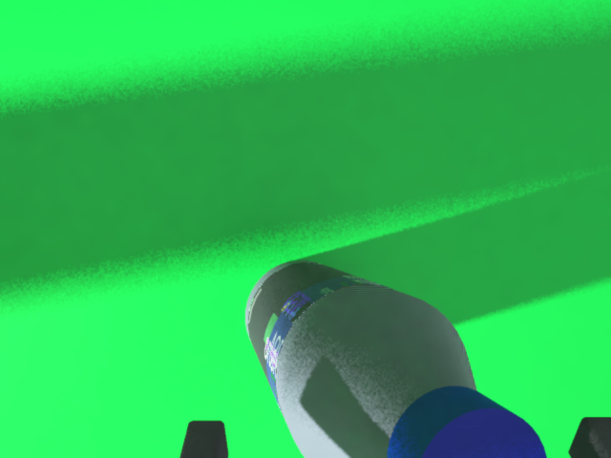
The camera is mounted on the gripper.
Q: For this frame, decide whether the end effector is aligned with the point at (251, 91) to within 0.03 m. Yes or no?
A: No
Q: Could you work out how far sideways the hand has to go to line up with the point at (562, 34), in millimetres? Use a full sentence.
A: Laterally, the point at (562, 34) lies away from the gripper tips by 139 mm right.
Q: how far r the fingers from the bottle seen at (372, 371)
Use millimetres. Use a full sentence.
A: The bottle seen at (372, 371) lies roughly 16 mm from the fingertips.
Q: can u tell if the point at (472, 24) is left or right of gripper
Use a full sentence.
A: The point at (472, 24) is positioned to the gripper's right.
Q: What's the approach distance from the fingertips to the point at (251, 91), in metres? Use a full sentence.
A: The point at (251, 91) lies ahead of the gripper tips, along the gripper axis, by 0.182 m.
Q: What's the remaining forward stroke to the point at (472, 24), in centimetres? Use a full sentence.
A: The fingertips would draw level with the point at (472, 24) after a forward move of 23.1 cm.
